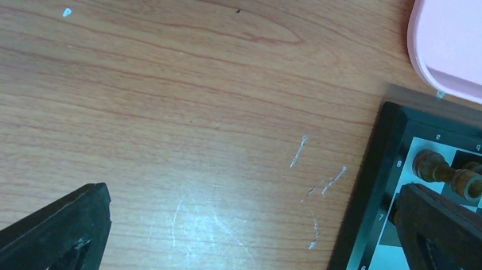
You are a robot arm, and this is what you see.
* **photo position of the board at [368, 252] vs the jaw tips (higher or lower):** Lower
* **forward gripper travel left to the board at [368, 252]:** 4.8 cm
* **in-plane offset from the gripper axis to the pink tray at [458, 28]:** Right by 12.1 cm; up by 2.9 cm
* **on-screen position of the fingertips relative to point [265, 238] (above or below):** Above
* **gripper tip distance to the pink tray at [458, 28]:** 16.5 cm
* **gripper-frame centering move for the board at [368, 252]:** Right by 6.5 cm; down by 8.3 cm
